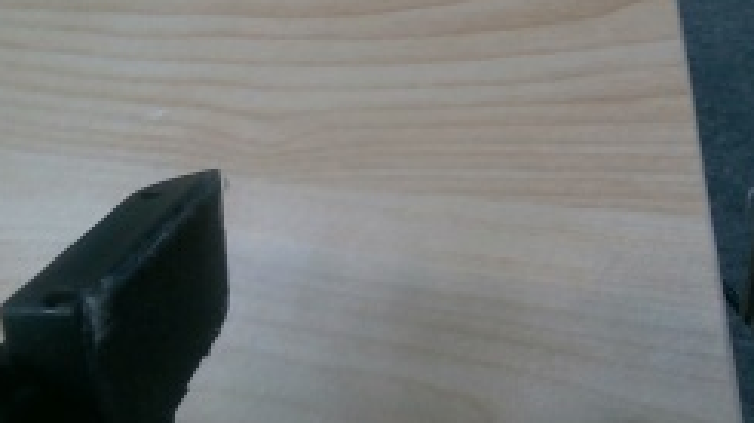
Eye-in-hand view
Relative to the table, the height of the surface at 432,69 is zero centimetres.
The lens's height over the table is twelve centimetres.
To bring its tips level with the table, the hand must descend three centimetres.
